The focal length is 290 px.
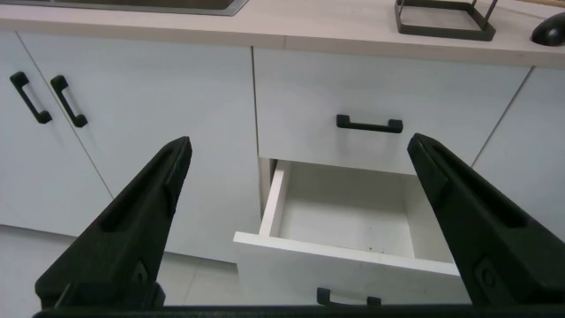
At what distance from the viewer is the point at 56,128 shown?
0.584m

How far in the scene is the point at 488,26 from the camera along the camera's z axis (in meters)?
0.387

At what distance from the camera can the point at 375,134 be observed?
0.474 metres

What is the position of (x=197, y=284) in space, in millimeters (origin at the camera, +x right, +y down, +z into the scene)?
(-260, 378, 881)

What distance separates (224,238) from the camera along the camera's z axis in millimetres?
745

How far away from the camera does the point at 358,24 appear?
419 millimetres

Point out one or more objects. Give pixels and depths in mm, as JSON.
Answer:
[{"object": "open white drawer", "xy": [274, 206], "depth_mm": 510}]

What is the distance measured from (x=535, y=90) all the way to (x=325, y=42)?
295 millimetres

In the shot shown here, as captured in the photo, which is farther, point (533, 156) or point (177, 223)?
point (177, 223)

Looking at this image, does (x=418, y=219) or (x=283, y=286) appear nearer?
(x=283, y=286)

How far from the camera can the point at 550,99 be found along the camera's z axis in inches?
15.55

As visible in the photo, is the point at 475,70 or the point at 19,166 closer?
the point at 475,70

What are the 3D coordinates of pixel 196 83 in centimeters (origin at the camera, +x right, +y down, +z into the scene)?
(-13.7, -12.5, 46.1)

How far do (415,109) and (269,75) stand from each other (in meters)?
0.225

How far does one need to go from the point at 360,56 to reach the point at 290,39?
0.100m

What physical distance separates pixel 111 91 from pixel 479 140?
61.7 cm

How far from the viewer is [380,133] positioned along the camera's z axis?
1.545 ft

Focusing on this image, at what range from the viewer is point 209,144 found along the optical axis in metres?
0.540
